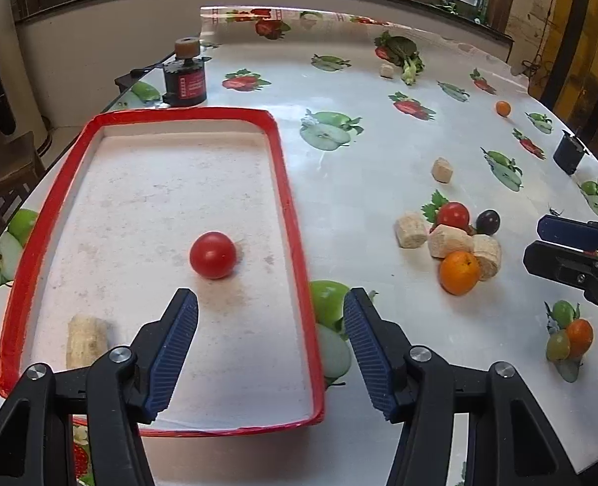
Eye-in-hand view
Is it the spot at (474, 49) or the spot at (300, 292) that's closer to the camera? spot at (300, 292)
Which one is deeper in the image, the spot at (474, 106) or the spot at (381, 171)? spot at (474, 106)
In three-dimensional space, how far apart are the spot at (93, 150) and the spot at (381, 171), in cm? Roughly is fine. 32
Identify the one closer to the camera: the spot at (93, 150) or the spot at (467, 332). spot at (467, 332)
